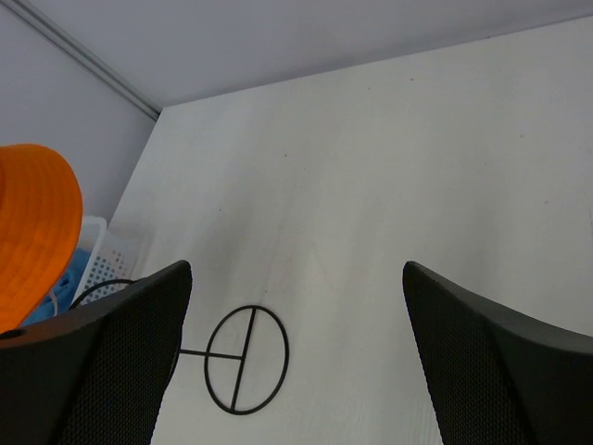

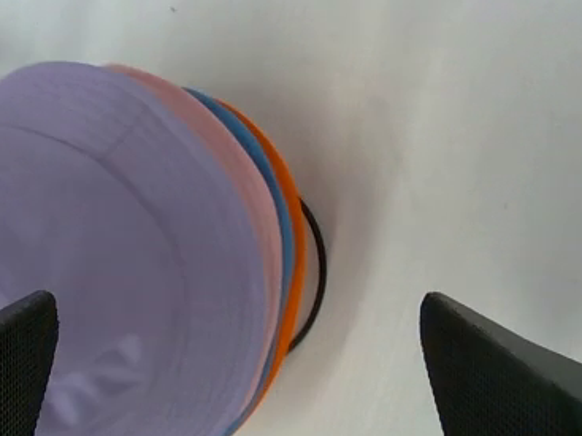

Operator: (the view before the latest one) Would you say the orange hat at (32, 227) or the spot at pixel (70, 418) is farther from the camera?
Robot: The orange hat at (32, 227)
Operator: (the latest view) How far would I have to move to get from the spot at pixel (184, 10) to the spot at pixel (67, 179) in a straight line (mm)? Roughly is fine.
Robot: 311 millimeters
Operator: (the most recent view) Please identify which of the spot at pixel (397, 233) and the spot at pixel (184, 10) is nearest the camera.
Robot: The spot at pixel (397, 233)
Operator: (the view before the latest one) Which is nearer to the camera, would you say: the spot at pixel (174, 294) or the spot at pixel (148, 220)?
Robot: The spot at pixel (174, 294)
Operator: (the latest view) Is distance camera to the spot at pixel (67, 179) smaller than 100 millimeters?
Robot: No
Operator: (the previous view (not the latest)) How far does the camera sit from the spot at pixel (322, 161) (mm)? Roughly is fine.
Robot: 574 millimeters
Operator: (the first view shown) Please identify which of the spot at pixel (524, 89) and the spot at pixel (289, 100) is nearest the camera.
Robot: The spot at pixel (524, 89)
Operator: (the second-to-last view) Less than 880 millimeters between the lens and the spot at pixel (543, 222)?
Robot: Yes
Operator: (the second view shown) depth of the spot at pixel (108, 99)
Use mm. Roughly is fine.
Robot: 290 millimeters
